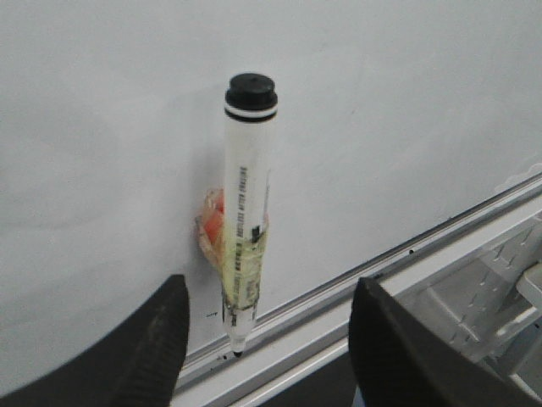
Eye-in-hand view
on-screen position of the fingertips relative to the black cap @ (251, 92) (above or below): below
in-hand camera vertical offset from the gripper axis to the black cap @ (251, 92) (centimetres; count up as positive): +5.6
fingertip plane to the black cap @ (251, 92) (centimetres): 1.9
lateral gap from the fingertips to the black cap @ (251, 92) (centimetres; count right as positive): -0.5
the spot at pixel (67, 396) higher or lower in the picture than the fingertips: lower
